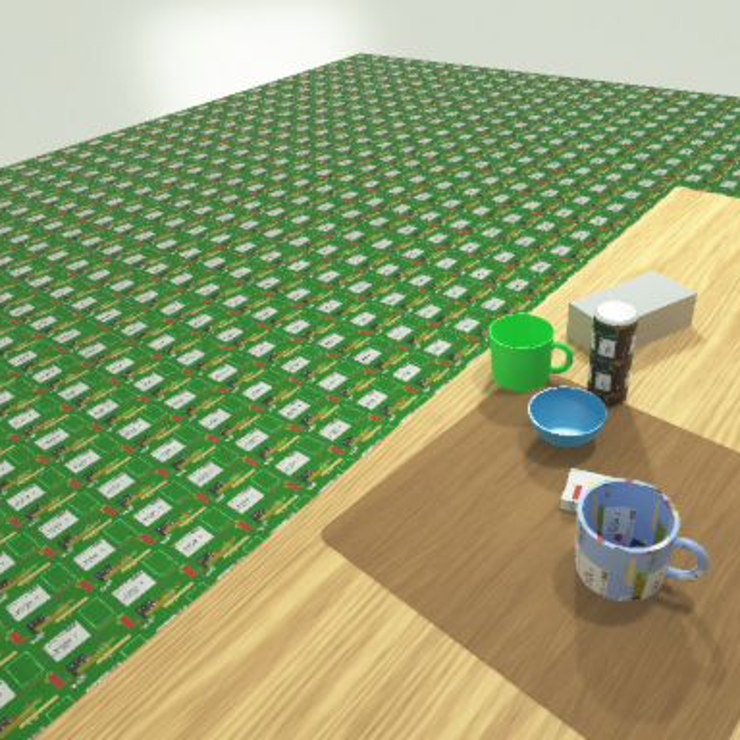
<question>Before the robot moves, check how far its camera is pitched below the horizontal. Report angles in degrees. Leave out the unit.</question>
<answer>35</answer>
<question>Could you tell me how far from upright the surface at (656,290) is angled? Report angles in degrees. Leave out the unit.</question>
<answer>90</answer>
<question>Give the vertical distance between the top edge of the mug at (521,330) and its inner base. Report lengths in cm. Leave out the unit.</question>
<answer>6.8</answer>
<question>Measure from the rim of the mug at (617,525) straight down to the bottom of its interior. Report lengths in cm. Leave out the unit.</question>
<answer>7.4</answer>
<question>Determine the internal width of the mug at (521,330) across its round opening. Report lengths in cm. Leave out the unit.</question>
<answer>8.6</answer>
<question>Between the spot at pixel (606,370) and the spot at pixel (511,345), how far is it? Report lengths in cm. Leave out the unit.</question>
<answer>16.8</answer>
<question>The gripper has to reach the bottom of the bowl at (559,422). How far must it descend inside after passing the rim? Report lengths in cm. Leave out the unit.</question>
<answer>3.7</answer>
